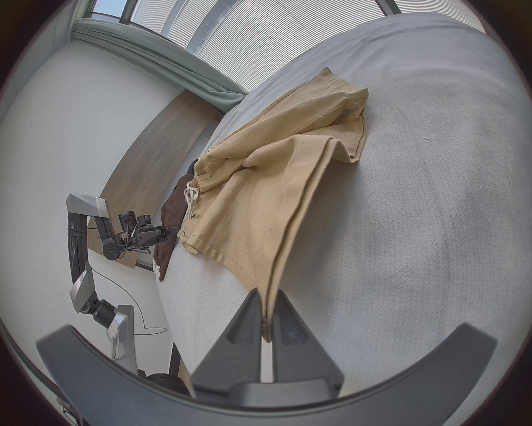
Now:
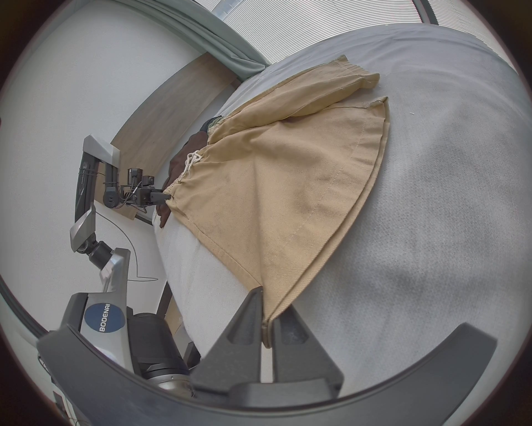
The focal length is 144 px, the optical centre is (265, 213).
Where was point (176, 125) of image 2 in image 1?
[165, 167]
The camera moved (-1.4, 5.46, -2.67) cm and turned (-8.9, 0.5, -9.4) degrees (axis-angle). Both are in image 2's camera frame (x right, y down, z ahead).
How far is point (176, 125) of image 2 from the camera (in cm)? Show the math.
Match in image 1: (165, 167)
Lens distortion: too large to triangulate
Estimated depth ~ 82.3 cm
